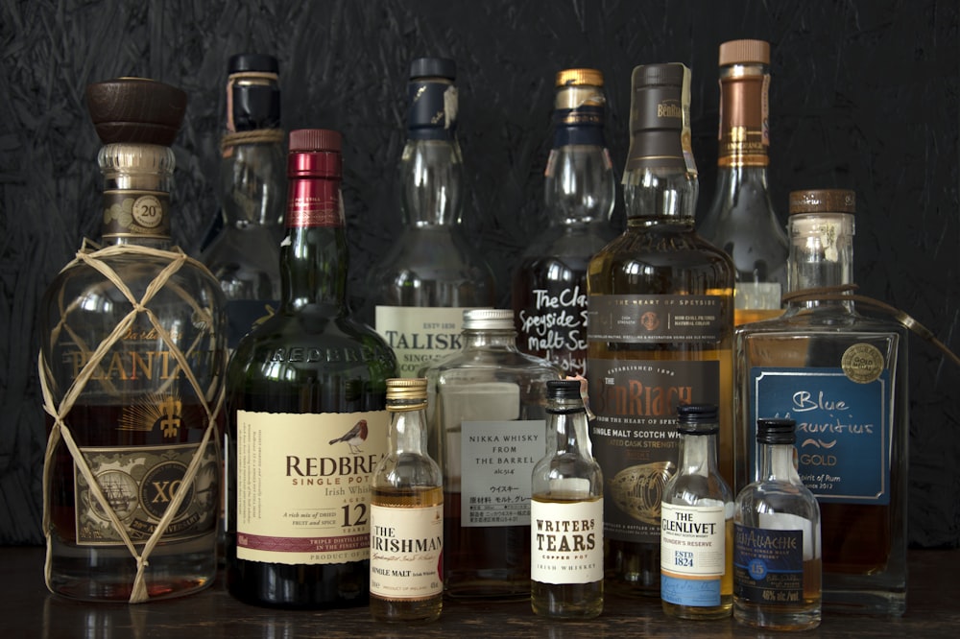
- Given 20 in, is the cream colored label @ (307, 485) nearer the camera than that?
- no
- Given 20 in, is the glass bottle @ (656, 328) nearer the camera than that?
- no
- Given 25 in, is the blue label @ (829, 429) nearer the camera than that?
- no
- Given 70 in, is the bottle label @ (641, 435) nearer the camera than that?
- yes
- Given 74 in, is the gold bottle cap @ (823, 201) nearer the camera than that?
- yes
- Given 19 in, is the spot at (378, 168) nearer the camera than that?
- no
